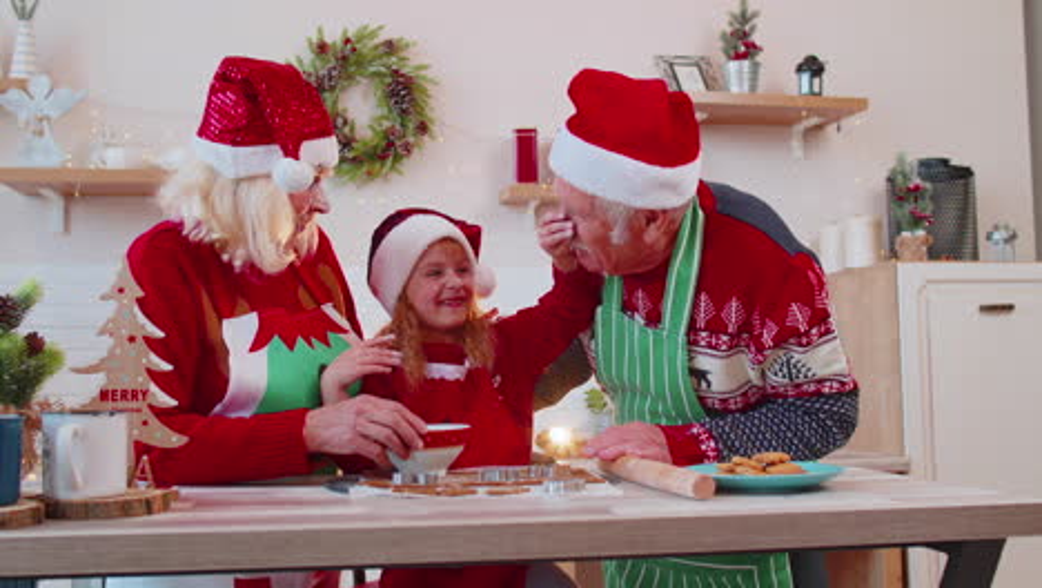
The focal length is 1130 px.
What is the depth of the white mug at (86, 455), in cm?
116.8
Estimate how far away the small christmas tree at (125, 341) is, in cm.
135.0
